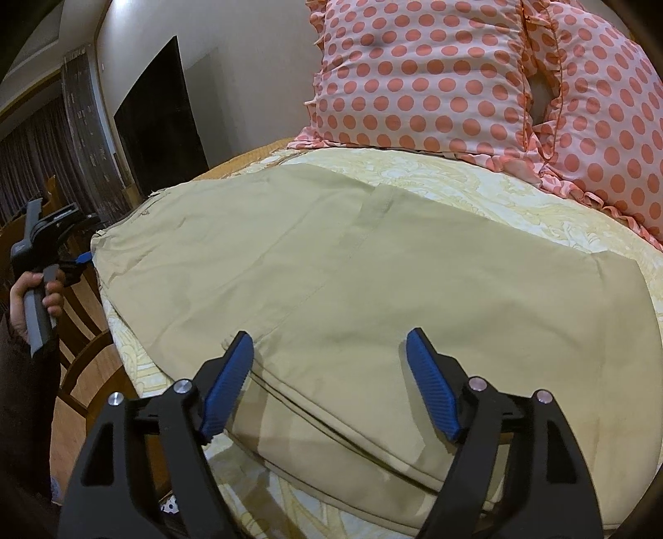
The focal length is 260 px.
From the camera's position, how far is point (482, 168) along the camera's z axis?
30.3cm

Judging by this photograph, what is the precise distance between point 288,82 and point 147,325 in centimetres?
71.8

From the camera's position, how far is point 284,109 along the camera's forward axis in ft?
2.106

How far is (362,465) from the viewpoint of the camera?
80 millimetres

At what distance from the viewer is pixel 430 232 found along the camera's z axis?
0.596 ft

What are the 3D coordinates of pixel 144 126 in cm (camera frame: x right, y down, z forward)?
(-73.7, -57.6, 67.7)

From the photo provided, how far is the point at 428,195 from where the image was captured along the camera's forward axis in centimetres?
24.9

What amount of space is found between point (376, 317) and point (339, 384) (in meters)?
0.043

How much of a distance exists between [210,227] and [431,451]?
264 mm

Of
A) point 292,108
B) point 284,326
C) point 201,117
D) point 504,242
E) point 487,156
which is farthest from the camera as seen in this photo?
point 201,117

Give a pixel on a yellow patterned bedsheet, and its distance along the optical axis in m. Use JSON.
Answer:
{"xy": [477, 183], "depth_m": 0.266}

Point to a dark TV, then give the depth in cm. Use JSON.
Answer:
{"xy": [160, 120], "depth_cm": 65.5}

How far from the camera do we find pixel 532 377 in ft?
0.291

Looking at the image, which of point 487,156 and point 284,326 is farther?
point 487,156

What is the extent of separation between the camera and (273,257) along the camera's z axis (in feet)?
0.621

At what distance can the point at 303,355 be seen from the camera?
12.3 cm

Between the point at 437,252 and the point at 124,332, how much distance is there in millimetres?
252

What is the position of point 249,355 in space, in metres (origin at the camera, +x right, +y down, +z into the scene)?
(-0.037, 0.038, 0.109)

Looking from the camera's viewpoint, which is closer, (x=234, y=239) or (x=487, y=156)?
(x=234, y=239)

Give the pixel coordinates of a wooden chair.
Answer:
[74, 334]
